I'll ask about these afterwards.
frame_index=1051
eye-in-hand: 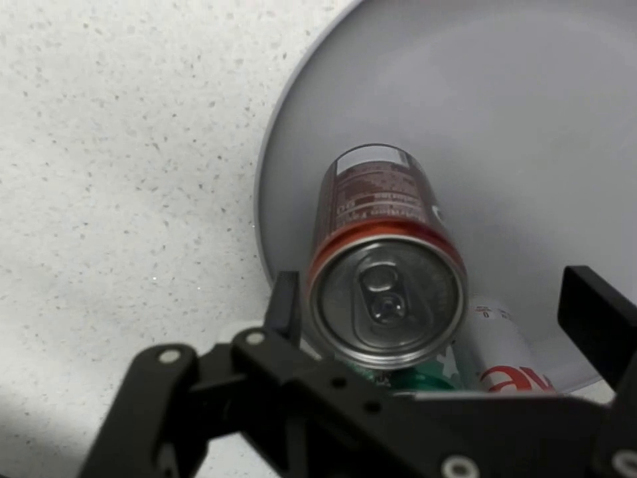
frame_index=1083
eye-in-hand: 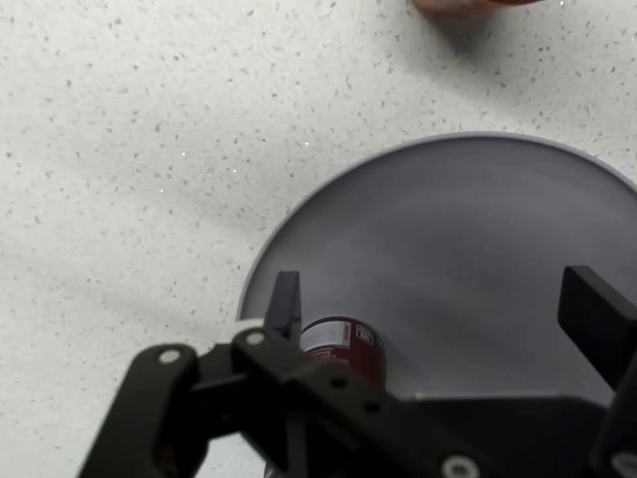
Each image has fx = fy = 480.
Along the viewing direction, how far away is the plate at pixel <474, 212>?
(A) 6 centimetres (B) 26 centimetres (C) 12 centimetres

B

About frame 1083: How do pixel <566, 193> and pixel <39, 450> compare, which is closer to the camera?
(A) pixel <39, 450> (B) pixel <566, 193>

B

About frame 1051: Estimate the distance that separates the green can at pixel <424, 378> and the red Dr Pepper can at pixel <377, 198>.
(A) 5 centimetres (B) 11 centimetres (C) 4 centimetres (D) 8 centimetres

D

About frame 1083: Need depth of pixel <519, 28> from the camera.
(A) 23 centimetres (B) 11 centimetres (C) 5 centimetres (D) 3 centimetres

A

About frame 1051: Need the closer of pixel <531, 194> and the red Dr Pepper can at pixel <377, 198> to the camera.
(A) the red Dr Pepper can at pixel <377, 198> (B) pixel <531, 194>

A

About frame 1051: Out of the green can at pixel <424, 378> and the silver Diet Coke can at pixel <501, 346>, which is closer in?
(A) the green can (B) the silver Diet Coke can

A

